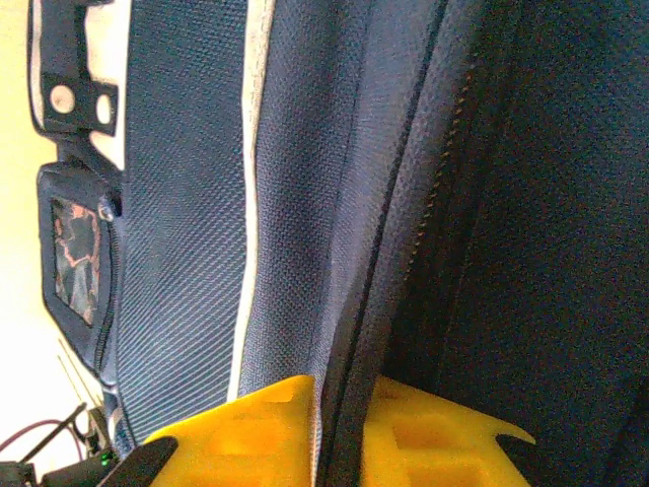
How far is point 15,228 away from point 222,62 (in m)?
0.604

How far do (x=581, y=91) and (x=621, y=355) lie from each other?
51mm

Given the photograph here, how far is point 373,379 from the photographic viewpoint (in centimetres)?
6.7

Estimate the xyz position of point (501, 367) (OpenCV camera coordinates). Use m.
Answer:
(0.038, 0.026, 0.086)

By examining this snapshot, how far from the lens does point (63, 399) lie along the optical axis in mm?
643

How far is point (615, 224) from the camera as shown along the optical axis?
76mm

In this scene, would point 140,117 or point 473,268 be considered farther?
point 140,117

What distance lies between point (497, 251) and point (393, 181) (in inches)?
1.41

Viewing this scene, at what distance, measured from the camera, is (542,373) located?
0.271ft

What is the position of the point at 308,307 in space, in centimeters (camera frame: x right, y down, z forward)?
(-0.4, 1.7, 11.1)

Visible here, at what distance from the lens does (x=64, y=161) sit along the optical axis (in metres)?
0.272

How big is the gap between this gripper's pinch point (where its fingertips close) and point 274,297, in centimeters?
3.4

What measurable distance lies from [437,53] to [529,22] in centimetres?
3.0

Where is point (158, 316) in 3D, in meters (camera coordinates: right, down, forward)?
(-0.066, 0.027, 0.159)

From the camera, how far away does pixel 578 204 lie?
0.078 m

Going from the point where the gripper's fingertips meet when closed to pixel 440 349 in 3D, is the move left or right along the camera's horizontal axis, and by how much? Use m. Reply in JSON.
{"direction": "right", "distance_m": 0.024}

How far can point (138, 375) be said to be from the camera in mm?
172

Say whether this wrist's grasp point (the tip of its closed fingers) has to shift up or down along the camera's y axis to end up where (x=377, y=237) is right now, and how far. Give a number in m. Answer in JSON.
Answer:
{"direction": "up", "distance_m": 0.036}

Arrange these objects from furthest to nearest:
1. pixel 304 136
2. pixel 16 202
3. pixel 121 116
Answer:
pixel 16 202 > pixel 121 116 > pixel 304 136

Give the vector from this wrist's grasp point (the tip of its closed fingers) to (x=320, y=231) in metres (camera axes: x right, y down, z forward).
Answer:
(-0.003, -0.039, 0.015)

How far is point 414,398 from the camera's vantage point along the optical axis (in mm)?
76

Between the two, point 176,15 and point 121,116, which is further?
point 121,116

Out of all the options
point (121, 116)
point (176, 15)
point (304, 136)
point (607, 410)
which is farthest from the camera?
point (121, 116)

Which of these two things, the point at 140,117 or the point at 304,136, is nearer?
the point at 304,136

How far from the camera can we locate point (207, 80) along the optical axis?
132mm

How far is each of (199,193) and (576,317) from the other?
11.5 centimetres
